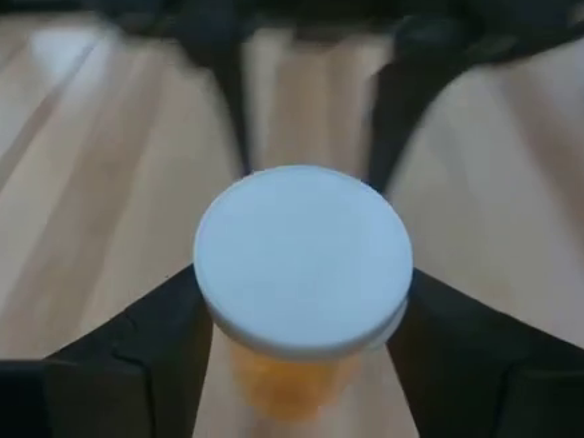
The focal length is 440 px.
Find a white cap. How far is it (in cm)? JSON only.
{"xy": [302, 246], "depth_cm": 8.9}
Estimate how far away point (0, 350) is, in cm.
21.4
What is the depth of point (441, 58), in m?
0.160
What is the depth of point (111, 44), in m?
0.423
